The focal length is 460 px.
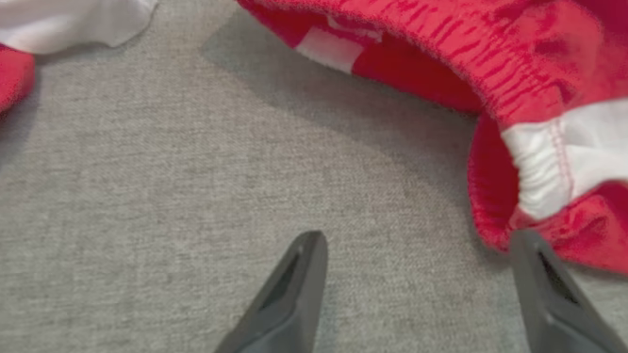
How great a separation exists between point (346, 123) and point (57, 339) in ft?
0.313

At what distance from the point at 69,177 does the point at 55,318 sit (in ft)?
0.139

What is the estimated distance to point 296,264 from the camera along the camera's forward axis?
95 mm

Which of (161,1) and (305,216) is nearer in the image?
(305,216)

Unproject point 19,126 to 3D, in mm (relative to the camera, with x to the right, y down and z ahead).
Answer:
(-87, -14, 163)

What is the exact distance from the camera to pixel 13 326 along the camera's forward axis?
0.124 m

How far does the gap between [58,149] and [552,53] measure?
142 mm

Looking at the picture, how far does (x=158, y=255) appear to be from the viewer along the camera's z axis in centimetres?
13.2

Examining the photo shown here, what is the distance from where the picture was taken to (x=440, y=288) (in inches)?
4.66

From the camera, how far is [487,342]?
0.109 m

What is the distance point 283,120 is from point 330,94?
19 mm

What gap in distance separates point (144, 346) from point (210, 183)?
47 millimetres

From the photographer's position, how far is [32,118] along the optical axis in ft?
0.542

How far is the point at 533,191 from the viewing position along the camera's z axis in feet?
0.312

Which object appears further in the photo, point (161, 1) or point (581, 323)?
point (161, 1)

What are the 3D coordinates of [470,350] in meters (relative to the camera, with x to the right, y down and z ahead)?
(0.039, 0.044, 0.109)

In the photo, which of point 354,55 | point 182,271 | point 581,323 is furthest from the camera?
point 354,55

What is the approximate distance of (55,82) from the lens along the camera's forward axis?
0.574ft

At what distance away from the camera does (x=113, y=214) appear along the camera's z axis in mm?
140

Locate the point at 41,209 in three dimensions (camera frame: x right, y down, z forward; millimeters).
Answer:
(-72, 9, 143)

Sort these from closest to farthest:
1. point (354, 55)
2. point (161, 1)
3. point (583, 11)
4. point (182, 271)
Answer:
point (583, 11) → point (182, 271) → point (354, 55) → point (161, 1)

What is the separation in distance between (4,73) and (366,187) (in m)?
0.113

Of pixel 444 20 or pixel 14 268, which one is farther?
pixel 14 268
